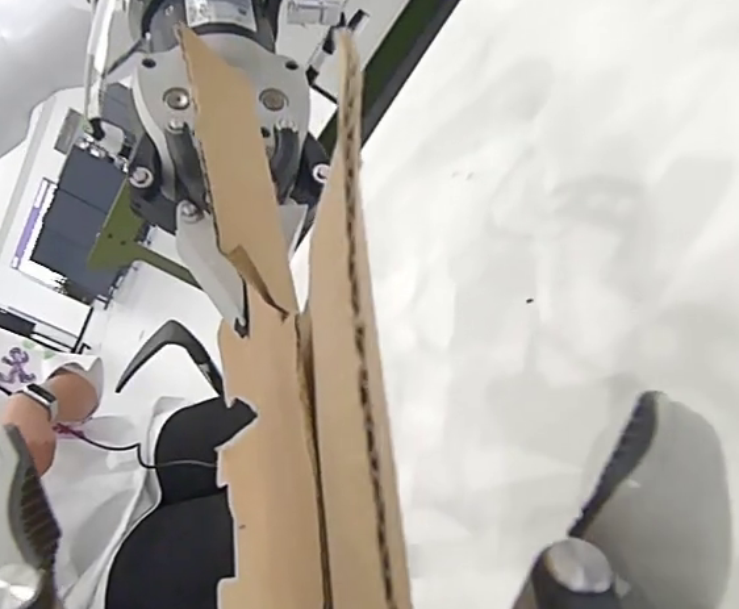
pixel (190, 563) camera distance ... 742 mm.
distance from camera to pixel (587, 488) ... 254 mm.
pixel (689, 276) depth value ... 261 mm.
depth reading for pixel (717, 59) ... 303 mm.
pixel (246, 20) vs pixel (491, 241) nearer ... Pixel (246, 20).
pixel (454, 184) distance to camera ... 455 mm.
